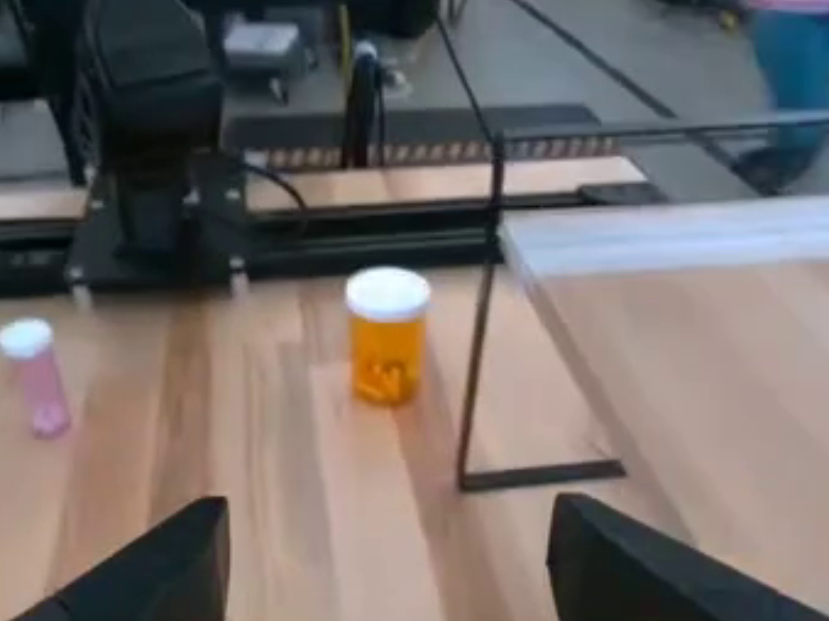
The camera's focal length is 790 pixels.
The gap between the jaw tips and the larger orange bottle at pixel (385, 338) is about 32.1 cm.
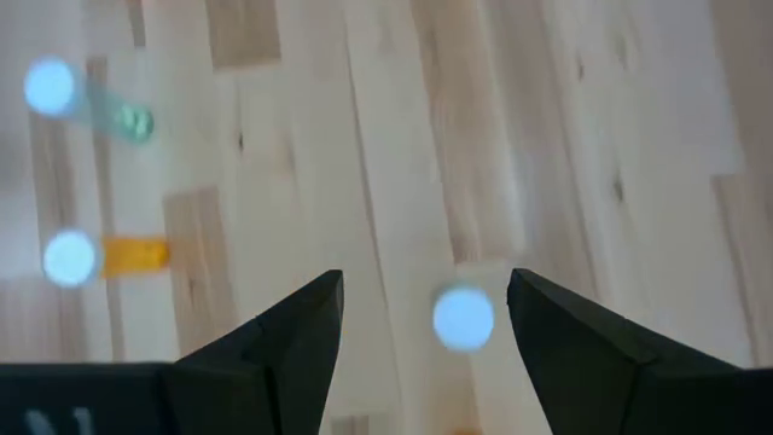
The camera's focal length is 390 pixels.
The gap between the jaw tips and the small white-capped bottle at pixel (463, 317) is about 6.8 cm.
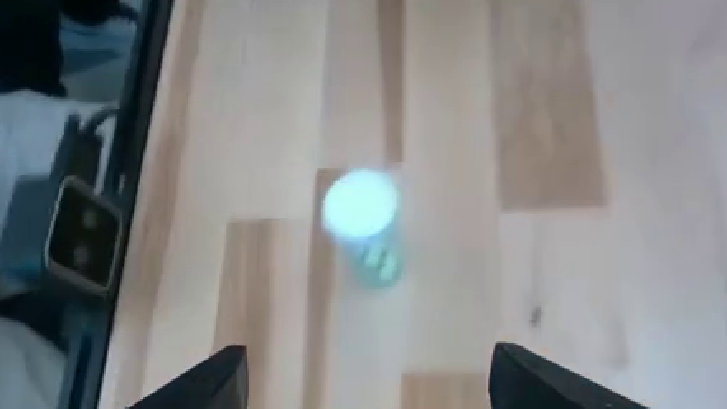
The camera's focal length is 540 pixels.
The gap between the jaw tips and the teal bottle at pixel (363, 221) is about 8.6 cm.
